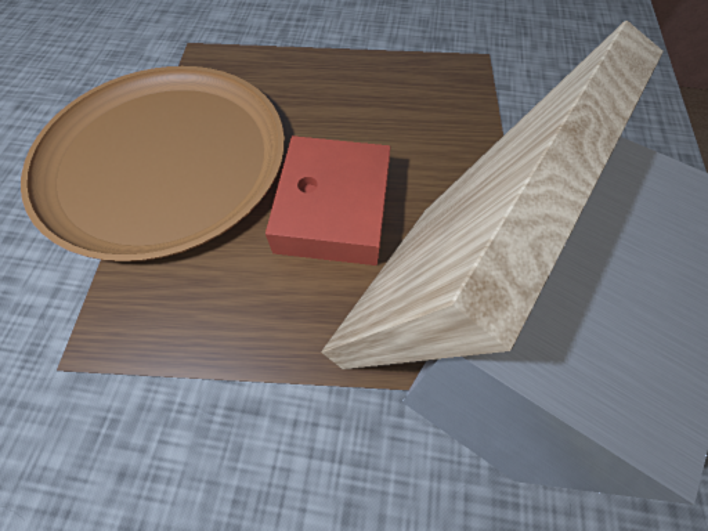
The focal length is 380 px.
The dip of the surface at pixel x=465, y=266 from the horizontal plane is 71 degrees.
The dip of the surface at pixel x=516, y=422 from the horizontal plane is 90 degrees.
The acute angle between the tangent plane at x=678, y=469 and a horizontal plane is 0 degrees.
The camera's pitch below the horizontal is 63 degrees.
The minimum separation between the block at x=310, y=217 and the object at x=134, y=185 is 0.6 centimetres.
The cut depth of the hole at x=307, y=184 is 0.8 centimetres.
